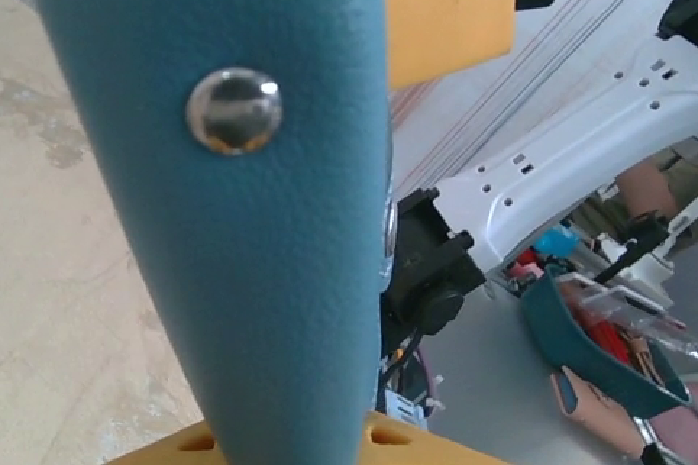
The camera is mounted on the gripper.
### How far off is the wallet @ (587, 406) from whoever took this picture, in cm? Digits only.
65.0

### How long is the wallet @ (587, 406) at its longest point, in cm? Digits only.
12.9

